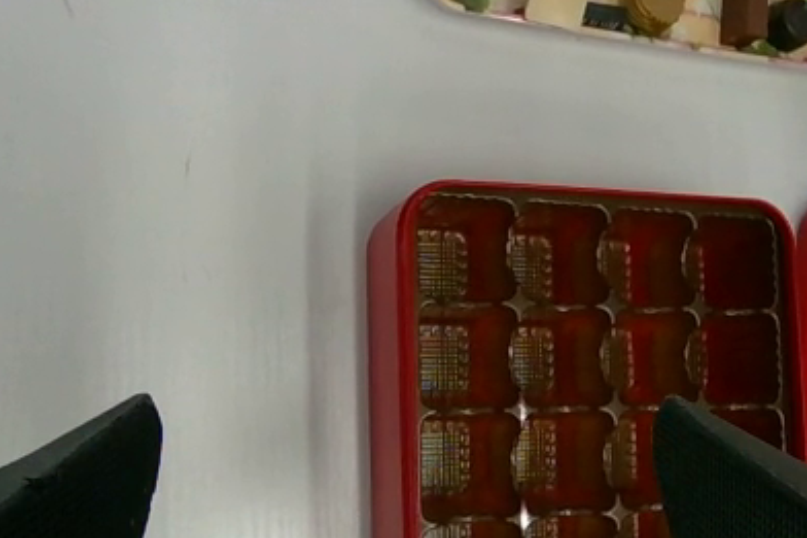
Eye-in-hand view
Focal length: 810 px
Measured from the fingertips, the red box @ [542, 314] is 8.0 inches away.
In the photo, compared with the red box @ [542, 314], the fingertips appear lower.
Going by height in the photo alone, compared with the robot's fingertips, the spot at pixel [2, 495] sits lower.
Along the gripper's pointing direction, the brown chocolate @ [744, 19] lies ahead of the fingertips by 11.9 inches.
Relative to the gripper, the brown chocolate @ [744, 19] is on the right.
